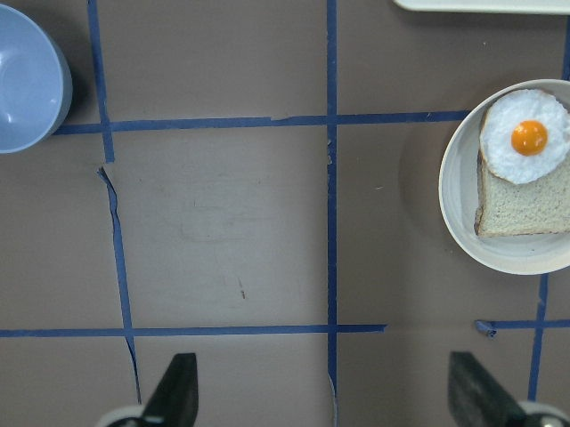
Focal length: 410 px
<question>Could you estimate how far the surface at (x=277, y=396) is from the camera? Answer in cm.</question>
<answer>Estimated at 50.8 cm.</answer>
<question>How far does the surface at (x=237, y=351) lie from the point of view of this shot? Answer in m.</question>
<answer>Roughly 0.497 m from the viewpoint.</answer>
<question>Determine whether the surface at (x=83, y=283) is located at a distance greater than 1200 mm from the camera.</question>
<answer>No.</answer>
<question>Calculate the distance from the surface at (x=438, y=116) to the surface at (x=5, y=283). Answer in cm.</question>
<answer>Close to 53.0 cm.</answer>
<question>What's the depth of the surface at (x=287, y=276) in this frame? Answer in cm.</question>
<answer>The depth is 47.6 cm.</answer>
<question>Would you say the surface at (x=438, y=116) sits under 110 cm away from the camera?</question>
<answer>Yes.</answer>
